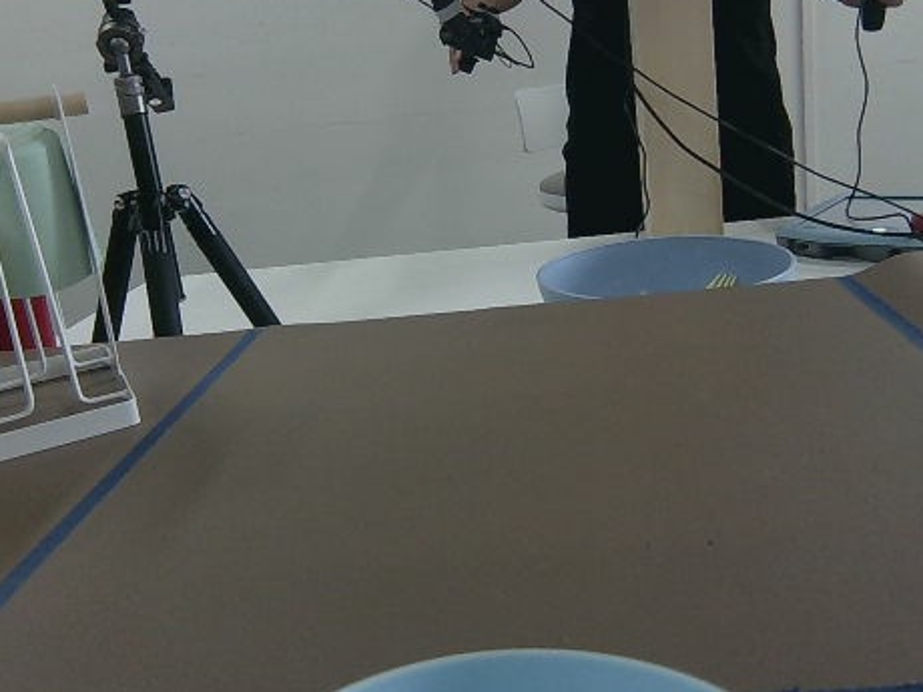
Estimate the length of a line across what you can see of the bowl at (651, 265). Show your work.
Actual size ≈ 19.7 cm
Opposite edges: (537, 276), (789, 252)
Size in pixels = sqrt((789 - 537)^2 + (276 - 252)^2) = 253 px
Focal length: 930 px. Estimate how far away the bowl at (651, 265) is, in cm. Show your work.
Depth = focal length * actual size / size in pixels = 930 * 19.7 / 253 = 72.4 cm
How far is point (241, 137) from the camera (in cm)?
245.0
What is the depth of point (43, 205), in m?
0.500
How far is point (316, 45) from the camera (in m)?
2.390
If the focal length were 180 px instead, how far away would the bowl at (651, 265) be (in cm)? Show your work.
Depth = focal length * actual size / size in pixels = 180 * 19.7 / 253 = 14.0 cm
